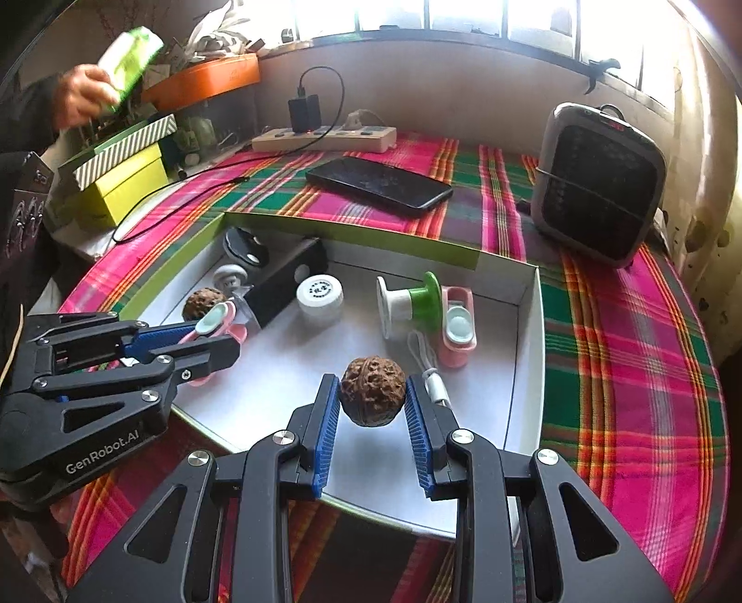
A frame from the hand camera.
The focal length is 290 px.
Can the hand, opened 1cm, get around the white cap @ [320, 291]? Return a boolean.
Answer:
False
